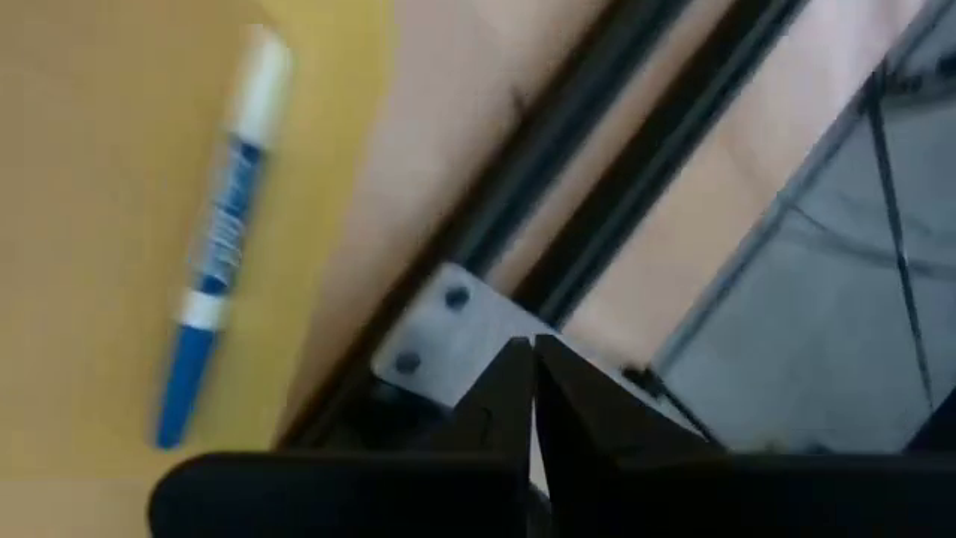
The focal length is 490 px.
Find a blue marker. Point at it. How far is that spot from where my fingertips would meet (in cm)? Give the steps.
Where the fingertips would meet: at (527, 353), depth ≈ 10.9 cm
Blue marker: at (260, 96), depth ≈ 14.8 cm
Forward = object depth - fingertip depth = 14.8 - 10.9 = 3.9 cm
Right of the fingertips ≈ -7.8 cm
Down from the fingertips ≈ -7.2 cm
Distance = sqrt(forward^2 + right^2 + down^2) = sqrt(3.9^2 + (-7.8)^2 + (-7.2)^2) = 11.3 cm
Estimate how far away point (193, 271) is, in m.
0.16
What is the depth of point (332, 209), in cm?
17.3
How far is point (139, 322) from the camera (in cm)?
15.5
